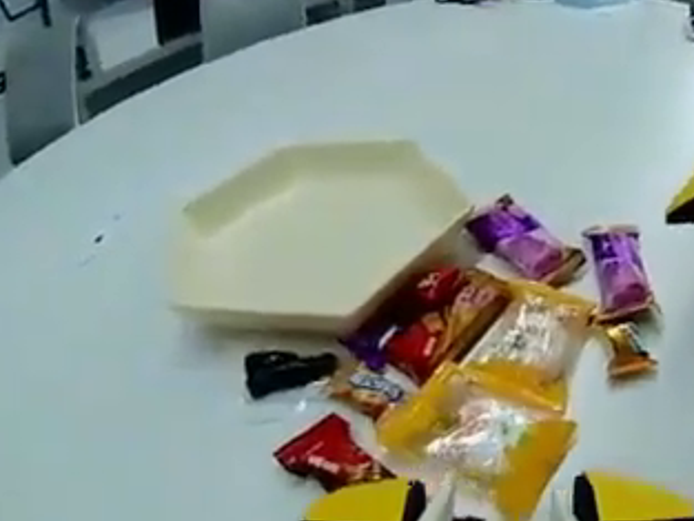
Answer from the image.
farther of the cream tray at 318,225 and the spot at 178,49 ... spot at 178,49
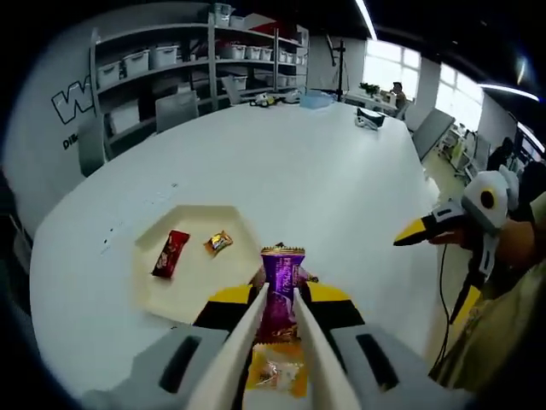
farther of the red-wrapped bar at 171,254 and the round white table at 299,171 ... round white table
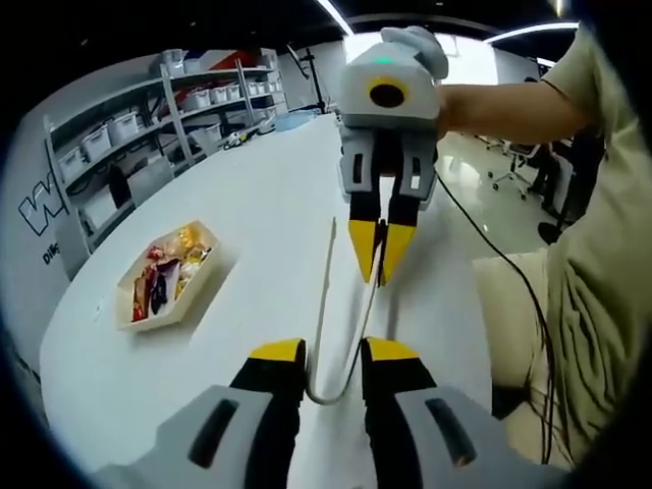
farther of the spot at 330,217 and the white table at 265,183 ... white table at 265,183
